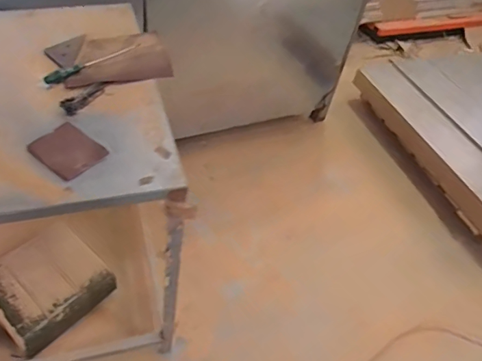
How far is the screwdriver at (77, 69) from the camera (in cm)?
114.0
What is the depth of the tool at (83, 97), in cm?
104.8
